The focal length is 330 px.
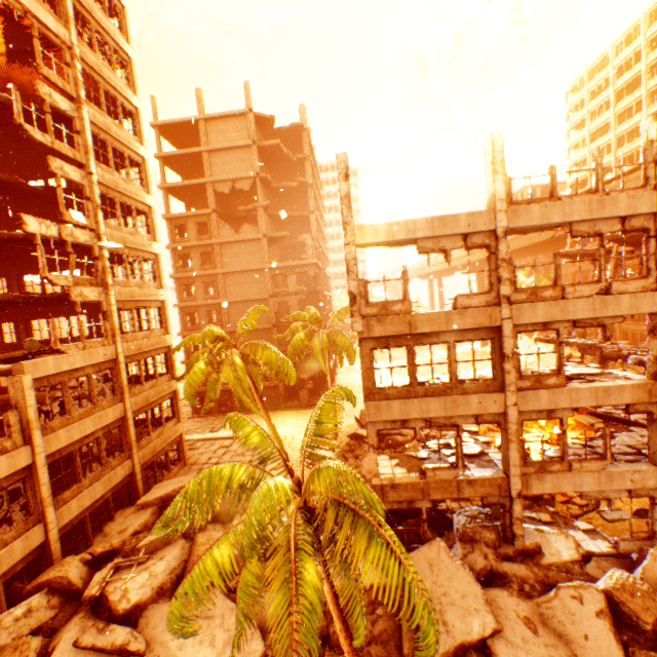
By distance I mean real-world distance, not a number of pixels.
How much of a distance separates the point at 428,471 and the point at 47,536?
1443 cm

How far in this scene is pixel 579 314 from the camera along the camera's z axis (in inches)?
430

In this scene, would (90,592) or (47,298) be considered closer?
(90,592)

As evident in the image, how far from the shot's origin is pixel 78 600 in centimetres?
1139

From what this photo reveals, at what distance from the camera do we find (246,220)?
38469 millimetres

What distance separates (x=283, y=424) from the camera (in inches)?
1244

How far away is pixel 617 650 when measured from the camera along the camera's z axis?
888 centimetres

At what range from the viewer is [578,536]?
12.4 m

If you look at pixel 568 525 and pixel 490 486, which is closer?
pixel 490 486

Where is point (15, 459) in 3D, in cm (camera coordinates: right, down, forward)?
(-1094, 458, 1149)

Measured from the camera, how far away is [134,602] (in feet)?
35.4

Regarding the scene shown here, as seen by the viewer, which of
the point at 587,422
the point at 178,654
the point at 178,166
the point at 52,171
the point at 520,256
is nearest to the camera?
the point at 178,654

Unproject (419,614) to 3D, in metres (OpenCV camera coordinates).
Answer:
(1.51, 4.75, 5.45)

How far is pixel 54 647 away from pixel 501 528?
1463 cm

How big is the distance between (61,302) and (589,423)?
27803mm

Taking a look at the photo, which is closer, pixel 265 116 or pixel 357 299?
pixel 357 299

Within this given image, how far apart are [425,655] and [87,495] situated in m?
15.1

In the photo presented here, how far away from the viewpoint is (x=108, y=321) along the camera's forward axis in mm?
16625

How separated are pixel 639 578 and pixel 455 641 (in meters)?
6.25

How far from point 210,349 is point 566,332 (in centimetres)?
2554

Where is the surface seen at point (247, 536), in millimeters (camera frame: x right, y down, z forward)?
(-1265, 3263, 5156)

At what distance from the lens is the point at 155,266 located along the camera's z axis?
69.7 feet

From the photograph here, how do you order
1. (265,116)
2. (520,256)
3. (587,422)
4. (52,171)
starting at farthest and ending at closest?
(520,256)
(265,116)
(587,422)
(52,171)
